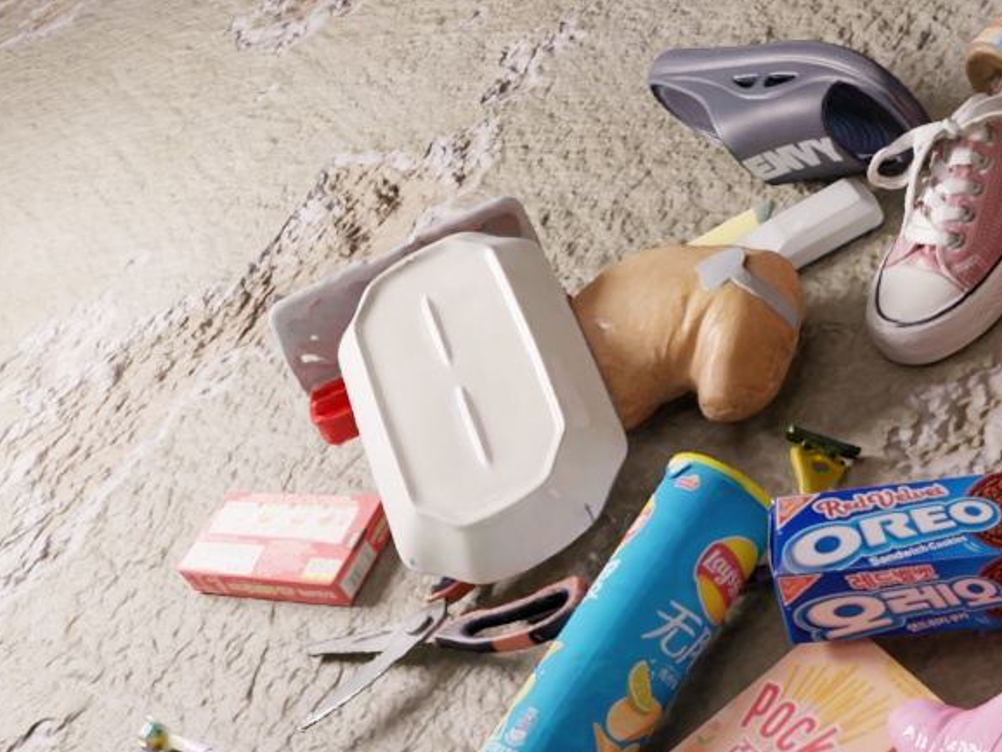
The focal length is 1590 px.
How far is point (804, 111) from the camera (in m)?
1.071
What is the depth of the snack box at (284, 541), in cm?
109.5
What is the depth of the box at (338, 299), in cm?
110.4
